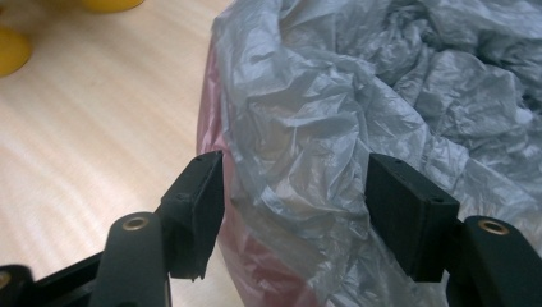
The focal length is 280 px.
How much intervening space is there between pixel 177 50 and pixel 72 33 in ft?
0.256

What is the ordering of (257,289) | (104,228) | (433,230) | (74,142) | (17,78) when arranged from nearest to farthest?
1. (433,230)
2. (257,289)
3. (104,228)
4. (74,142)
5. (17,78)

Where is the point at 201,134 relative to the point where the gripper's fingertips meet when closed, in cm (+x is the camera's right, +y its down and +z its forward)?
(-4.1, -1.5, 1.7)

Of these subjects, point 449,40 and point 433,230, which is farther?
point 449,40

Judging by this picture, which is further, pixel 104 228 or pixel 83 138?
pixel 83 138

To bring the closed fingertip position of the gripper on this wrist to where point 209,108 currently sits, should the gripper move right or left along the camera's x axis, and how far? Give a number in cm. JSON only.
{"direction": "left", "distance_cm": 3.9}

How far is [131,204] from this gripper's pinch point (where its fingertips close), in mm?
77

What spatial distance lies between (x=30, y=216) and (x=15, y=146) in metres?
0.045

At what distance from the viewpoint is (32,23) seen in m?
0.192

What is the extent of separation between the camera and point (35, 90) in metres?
0.164

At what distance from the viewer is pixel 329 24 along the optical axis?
146 millimetres

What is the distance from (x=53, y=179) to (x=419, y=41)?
0.675 ft

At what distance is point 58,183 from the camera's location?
0.445 ft

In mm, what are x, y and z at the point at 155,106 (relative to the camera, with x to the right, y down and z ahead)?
(-63, -26, 153)

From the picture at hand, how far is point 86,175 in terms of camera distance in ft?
0.447

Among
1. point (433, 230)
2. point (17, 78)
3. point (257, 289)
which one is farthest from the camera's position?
point (17, 78)

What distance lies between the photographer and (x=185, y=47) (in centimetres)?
17.2

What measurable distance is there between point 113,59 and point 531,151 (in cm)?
21.9

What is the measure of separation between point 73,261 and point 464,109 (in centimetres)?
18.7

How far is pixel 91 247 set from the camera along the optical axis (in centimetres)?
12.1

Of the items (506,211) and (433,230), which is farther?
(506,211)

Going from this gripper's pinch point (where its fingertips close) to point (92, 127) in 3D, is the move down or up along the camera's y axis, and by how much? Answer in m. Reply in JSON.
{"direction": "up", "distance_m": 0.021}

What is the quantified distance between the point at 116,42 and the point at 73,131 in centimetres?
6.6

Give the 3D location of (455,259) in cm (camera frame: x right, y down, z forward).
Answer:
(4.3, 2.4, 6.3)

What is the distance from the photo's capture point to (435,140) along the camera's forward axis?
11.7 centimetres

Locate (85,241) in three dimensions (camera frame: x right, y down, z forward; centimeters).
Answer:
(-8.2, 3.9, 12.2)

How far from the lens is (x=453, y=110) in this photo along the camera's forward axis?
0.127 m
